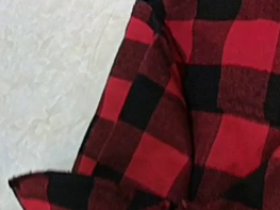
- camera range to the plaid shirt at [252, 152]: 23.8 cm
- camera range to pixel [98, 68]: 36.0 cm
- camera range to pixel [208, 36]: 28.2 cm
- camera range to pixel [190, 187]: 25.1 cm
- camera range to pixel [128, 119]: 26.3 cm
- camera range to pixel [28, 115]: 39.4 cm
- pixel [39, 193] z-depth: 25.2 cm
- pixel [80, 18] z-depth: 40.5 cm
